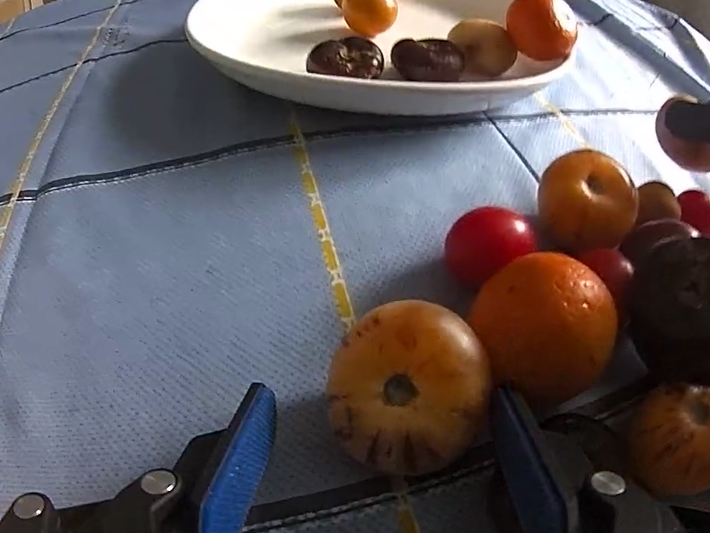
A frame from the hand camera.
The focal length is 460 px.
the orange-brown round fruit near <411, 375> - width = 4.2 cm
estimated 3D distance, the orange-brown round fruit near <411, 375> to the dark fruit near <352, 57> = 17.7 cm
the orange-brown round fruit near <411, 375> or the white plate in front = the orange-brown round fruit
